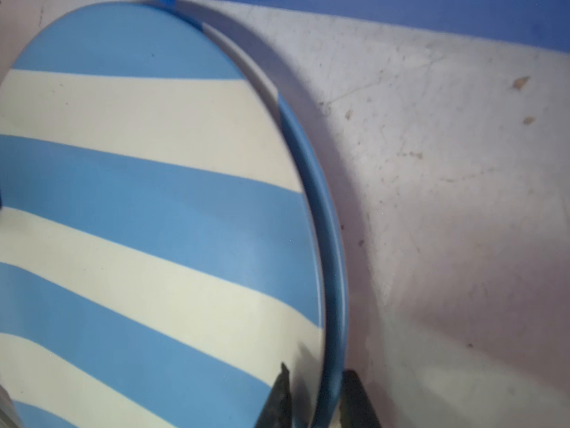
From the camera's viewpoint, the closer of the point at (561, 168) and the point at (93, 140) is the point at (561, 168).
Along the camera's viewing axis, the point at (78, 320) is 6.0 in out.
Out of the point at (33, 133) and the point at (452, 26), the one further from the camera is the point at (33, 133).
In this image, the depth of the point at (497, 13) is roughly 2.8 in.
